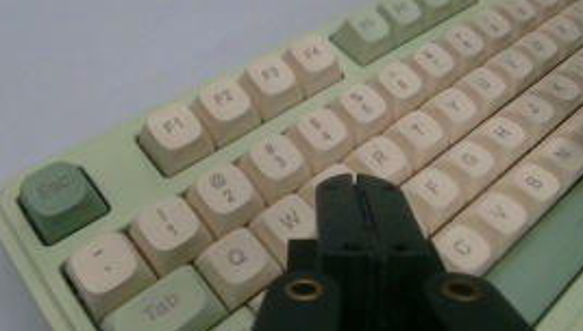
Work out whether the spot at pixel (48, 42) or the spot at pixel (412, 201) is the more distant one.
spot at pixel (48, 42)

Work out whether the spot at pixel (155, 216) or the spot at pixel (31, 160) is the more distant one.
spot at pixel (31, 160)

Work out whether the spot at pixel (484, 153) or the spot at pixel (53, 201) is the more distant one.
spot at pixel (484, 153)

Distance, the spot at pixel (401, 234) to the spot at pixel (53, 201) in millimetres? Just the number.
97

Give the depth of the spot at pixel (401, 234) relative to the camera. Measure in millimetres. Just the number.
78

